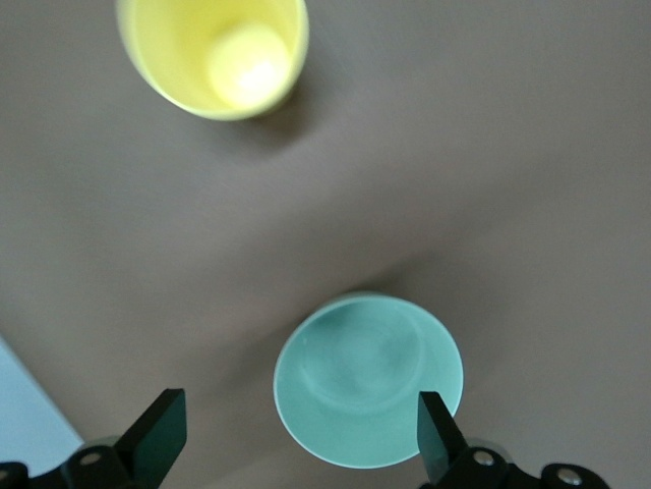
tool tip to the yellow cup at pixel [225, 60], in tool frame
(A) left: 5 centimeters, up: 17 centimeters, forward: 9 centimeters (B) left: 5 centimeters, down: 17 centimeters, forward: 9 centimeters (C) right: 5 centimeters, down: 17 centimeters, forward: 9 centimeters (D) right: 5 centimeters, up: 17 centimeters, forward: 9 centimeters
A
